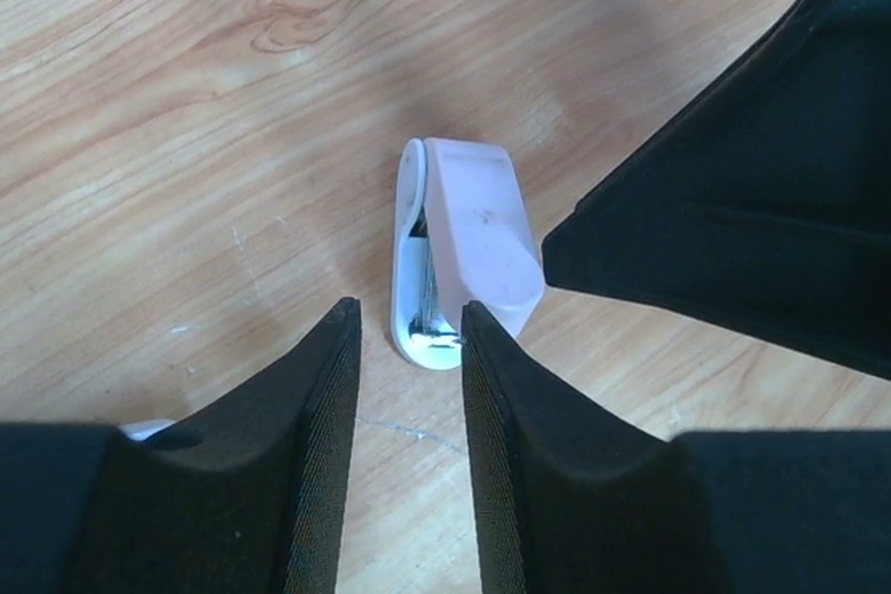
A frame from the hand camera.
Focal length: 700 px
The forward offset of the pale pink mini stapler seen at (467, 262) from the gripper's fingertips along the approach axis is 17 mm.
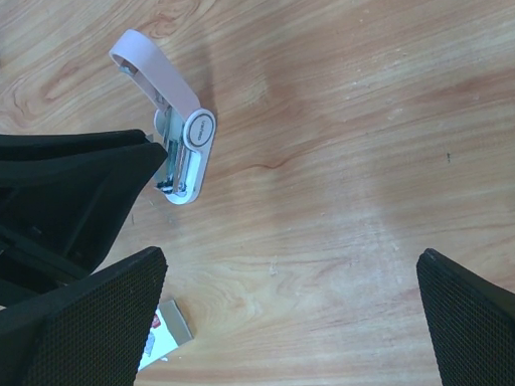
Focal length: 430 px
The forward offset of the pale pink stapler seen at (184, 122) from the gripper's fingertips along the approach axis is 117 mm.
